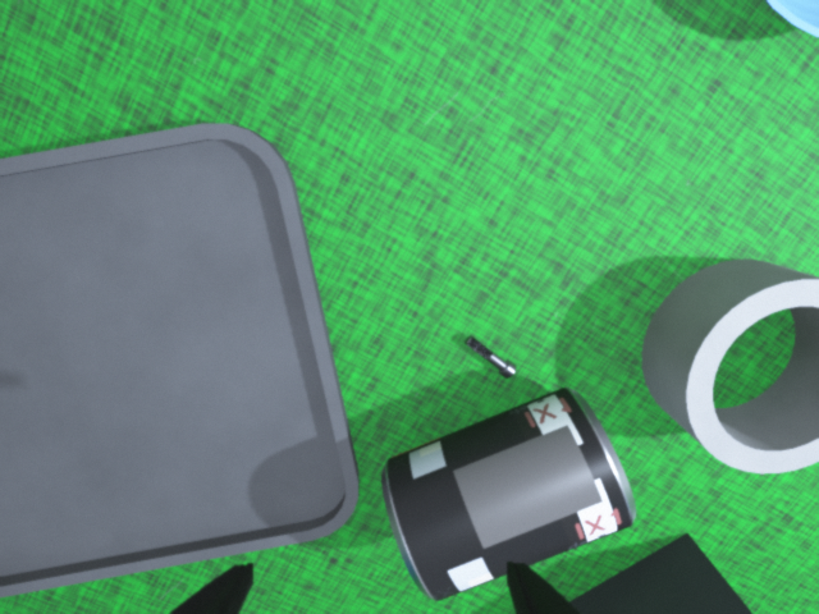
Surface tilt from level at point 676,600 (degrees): 90 degrees
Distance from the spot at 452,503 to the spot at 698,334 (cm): 14.2 centimetres
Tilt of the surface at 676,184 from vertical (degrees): 90 degrees
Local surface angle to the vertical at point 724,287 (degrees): 0 degrees
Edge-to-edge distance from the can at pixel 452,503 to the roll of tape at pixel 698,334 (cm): 4.3 centimetres
